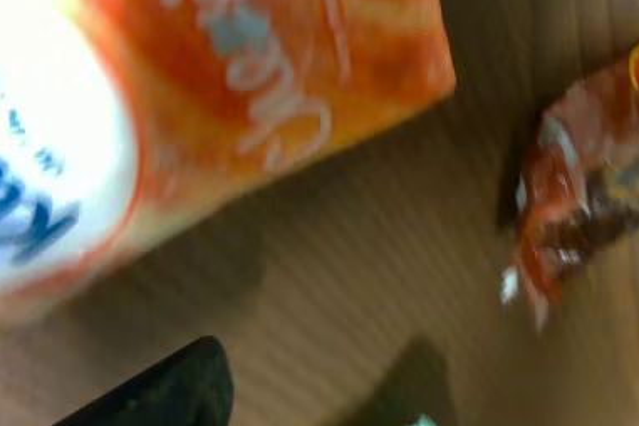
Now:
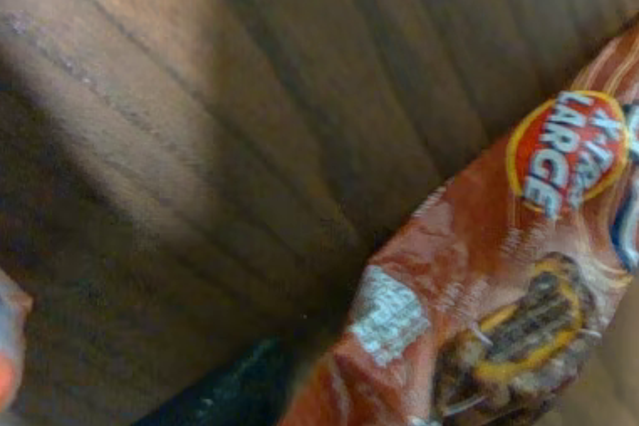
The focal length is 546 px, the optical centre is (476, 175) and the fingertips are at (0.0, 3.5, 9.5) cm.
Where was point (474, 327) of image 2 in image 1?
[609, 163]
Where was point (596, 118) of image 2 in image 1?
out of view
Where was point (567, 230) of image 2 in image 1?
out of view
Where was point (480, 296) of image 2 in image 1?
[610, 148]
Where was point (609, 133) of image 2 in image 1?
out of view
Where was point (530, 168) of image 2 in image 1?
out of view
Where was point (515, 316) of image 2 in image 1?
[633, 163]
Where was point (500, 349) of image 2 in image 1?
[621, 179]
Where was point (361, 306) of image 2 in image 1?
[544, 132]
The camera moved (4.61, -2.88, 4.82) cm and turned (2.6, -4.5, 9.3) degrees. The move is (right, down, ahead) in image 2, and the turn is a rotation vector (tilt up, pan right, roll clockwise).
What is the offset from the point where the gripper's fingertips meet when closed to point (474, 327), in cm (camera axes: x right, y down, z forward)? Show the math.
Match in image 1: (609, 163)
Lens distortion: small
Without the rotation = (609, 163) rotated by (-2.6, 4.5, -9.3) degrees = (653, 162)
Parallax in x = 653 - 474 = 179 px
Pixels from centre = 653 - 476 = 177 px
Depth = (focal length * move right - pixels from centre * move ahead) / parallax = (546 * 4.61 - 177 * 4.82) / 179 = (2517.06 - 853.14) / 179 = 1663.92 / 179 = 9.3 cm
Right of the camera = (x - centre x) * depth / focal length = (474 - 476) * 9.3 / 546 = 0.0 cm
Down from the camera = (y - centre y) * depth / focal length = (327 - 175) * 9.3 / 546 = 2.6 cm
Offset = (right, down, depth) - fingertips = (0.0, 2.6, 9.3) - (0.0, 3.5, 9.5) = (0.0, -0.9, -0.2) cm
Between the fingers? yes
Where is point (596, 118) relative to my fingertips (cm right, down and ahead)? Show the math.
Match in image 1: out of view, so can't triangulate
Depth by eye: about 11.1 cm
Right of the camera = (x - centre x) * depth / focal length = (596 - 476) * 11.1 / 546 = 2.4 cm
Down from the camera = (y - centre y) * depth / focal length = (118 - 175) * 11.1 / 546 = -1.2 cm
Offset = (right, down, depth) - fingertips = (2.4, -1.2, 11.1) - (0.0, 3.5, 9.5) = (2.4, -4.7, 1.6) cm
Between the fingers? no
